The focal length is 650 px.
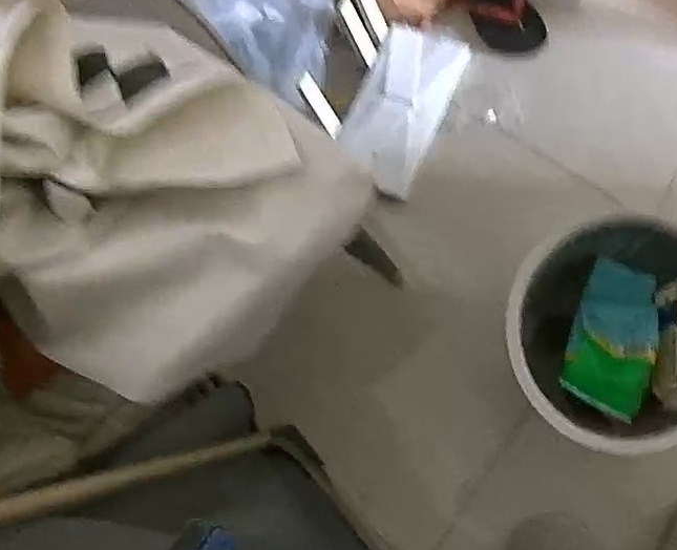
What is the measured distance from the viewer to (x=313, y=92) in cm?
85.1

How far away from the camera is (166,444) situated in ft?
2.146

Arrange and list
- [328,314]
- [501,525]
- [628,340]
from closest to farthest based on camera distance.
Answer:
[628,340], [501,525], [328,314]

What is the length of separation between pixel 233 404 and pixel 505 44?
2.172ft

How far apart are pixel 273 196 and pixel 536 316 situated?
0.345m

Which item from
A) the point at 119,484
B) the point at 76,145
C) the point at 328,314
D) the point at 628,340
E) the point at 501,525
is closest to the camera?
the point at 76,145

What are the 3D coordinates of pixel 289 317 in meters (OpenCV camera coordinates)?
(-0.074, 0.062, 0.958)

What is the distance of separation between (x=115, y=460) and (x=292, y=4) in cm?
61.7

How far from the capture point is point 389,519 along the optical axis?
872mm

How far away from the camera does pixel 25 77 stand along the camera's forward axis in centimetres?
44.1

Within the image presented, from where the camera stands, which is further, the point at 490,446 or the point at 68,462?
the point at 490,446

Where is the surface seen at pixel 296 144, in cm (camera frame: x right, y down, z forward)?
(-3.5, -10.0, 49.2)

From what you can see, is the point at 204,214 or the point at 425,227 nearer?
the point at 204,214

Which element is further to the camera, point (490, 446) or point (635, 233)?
point (490, 446)

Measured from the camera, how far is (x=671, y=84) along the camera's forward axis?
33.96 inches

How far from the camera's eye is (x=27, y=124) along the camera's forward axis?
0.443m

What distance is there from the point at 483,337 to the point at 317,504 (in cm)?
32.7

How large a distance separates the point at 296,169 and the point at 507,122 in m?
0.536

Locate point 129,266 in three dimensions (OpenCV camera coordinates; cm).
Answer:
(-16.5, -1.0, 48.9)

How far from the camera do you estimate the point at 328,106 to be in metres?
0.908

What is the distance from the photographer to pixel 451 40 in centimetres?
94.7

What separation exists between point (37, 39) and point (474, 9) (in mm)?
708

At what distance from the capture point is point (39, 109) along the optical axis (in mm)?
452
